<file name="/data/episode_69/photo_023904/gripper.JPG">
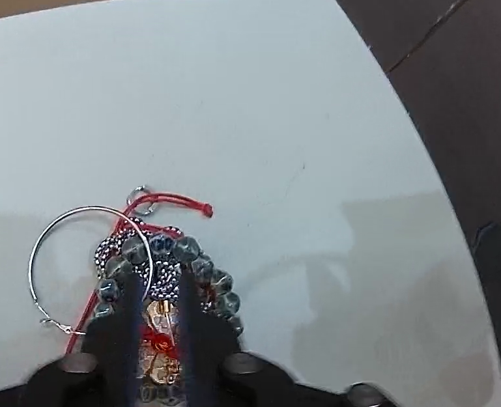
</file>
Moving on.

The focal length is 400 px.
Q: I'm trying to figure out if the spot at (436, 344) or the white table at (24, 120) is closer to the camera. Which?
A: The white table at (24, 120).
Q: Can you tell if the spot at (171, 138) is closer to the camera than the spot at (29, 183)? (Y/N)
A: N.
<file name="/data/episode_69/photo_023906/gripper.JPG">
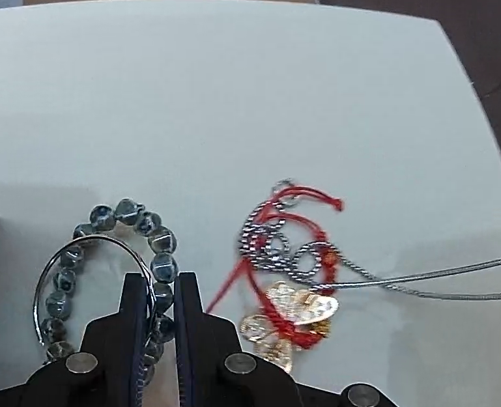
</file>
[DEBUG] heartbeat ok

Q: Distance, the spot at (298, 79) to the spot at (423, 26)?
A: 14.7 cm.
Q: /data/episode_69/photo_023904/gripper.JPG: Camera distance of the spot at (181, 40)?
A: 20.6 cm.
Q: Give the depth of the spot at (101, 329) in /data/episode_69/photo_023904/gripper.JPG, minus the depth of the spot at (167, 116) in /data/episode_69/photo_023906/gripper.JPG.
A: -8.6 cm.
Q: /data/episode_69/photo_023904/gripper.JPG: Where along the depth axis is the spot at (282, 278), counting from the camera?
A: 18.6 cm.
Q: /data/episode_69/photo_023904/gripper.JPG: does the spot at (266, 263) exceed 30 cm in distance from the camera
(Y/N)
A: N.
